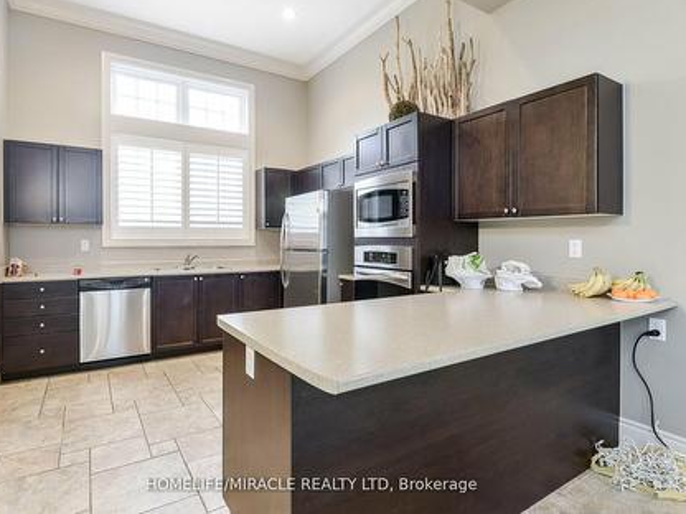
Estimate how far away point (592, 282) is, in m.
2.226
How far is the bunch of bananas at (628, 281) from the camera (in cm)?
211.7
